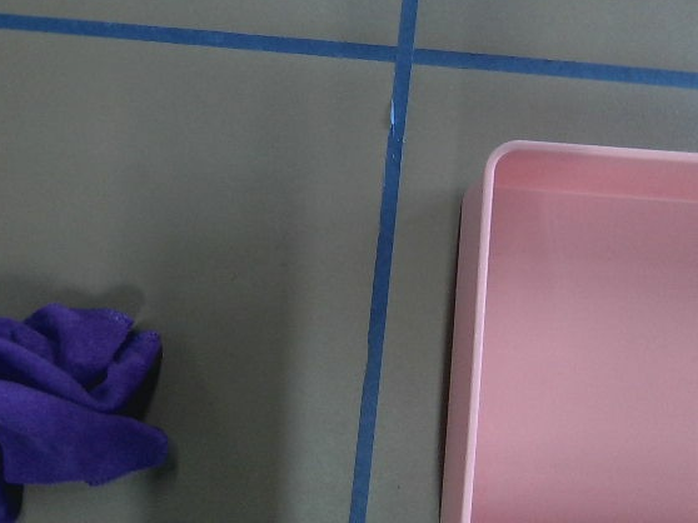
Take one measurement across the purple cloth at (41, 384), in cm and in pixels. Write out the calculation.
Physical size ≈ 9.9 cm
Edge pixels: (36, 311), (49, 484)
Apparent size = √((49 - 36)² + (484 - 311)²) = 173 px
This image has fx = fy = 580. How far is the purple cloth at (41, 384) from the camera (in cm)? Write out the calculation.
Distance from the camera = focal length × physical size / apparent size = 580 × 9.9 / 173 = 33.2 cm
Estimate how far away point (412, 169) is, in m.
0.372
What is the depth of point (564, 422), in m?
0.356
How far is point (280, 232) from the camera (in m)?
0.374
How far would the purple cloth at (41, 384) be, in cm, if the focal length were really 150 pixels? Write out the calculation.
Distance from the camera = focal length × physical size / apparent size = 150 × 9.9 / 173 = 8.6 cm
